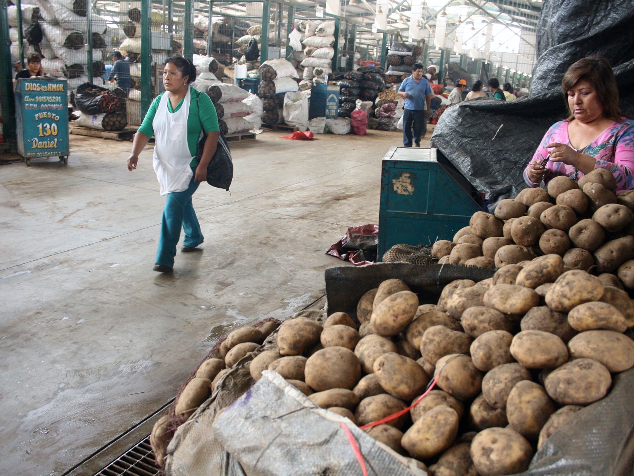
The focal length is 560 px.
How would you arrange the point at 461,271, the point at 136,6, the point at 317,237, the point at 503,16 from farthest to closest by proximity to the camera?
the point at 503,16, the point at 136,6, the point at 317,237, the point at 461,271

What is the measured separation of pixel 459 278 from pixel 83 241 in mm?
3782

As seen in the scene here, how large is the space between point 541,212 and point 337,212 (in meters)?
3.96

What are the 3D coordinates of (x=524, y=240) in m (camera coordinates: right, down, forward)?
(0.90, 0.01, 2.41)

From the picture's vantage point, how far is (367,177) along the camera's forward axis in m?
8.56

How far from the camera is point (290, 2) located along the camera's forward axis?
15193 millimetres

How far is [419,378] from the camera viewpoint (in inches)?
69.3

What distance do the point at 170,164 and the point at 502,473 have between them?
11.4ft

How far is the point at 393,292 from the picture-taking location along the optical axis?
2.22 metres

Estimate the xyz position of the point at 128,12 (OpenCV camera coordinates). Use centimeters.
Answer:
(-385, -460, 1141)

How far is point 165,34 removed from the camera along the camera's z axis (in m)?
10.9

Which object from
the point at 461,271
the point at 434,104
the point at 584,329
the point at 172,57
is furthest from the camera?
the point at 434,104

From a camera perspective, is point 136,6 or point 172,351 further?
point 136,6

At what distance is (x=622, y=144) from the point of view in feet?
8.96

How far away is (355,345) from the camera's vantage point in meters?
2.11

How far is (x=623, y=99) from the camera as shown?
3.65 metres

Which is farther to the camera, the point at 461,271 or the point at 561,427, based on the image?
the point at 461,271

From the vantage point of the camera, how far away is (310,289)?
4.21 metres

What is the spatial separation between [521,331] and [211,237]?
12.9ft

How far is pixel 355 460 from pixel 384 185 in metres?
2.94

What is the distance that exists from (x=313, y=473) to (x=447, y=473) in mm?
353

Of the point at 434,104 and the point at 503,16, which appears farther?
the point at 503,16

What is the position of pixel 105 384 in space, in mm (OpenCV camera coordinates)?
(-1076, 746, 2848)
